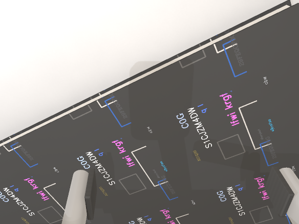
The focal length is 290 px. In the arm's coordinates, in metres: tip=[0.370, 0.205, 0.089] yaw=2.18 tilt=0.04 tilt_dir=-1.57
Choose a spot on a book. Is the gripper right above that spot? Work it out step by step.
Book: pixel (164, 147)
Going straight down, the gripper lands at: (174, 131)
Offset right in the image ≈ -0.005 m
Offset up in the image ≈ -0.012 m
Image right, in the arm's axes = (cos(yaw), sin(yaw)) = (cos(2.18), sin(2.18)) = (-0.572, 0.820)
Image up, in the arm's axes = (-sin(yaw), cos(yaw)) = (-0.820, -0.572)
Move = offset right * image right + offset up * image up = -0.005 * (-0.572, 0.820) + (-0.012) * (-0.820, -0.572) = (0.013, 0.003) m
Target = tip + move = (0.370, 0.205) + (0.013, 0.003) = (0.383, 0.208) m
Length of the move = sqrt(0.013^2 + 0.003^2) = 0.013 m
Lined up (within 0.02 m)? 0.013 < 0.02, so yes
